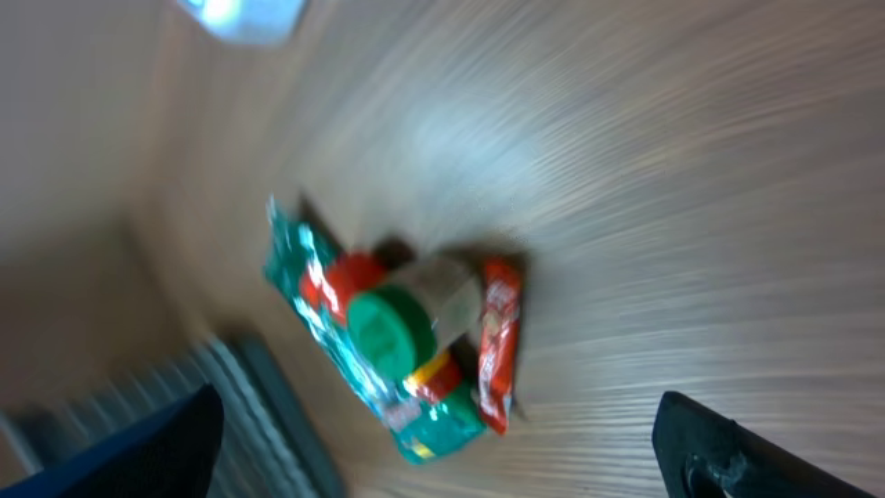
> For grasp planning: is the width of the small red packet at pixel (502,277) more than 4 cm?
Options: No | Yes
No
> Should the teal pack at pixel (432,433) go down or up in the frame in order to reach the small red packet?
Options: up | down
up
